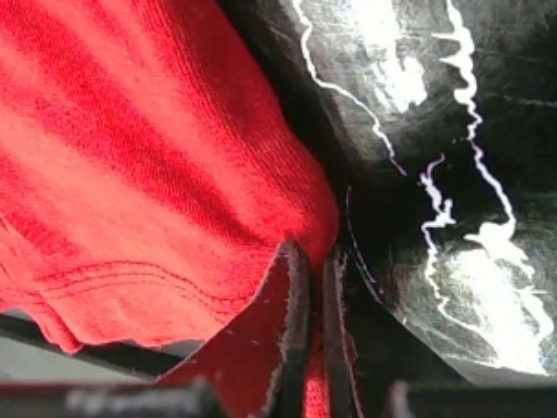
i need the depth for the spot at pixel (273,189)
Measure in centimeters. 13.1
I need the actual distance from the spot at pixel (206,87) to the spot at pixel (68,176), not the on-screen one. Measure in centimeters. 6.7
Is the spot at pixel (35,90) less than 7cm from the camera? Nope.
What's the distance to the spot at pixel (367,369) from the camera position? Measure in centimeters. 8.5
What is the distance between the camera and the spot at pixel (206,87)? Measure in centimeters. 12.2
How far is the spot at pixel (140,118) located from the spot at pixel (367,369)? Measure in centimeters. 8.0
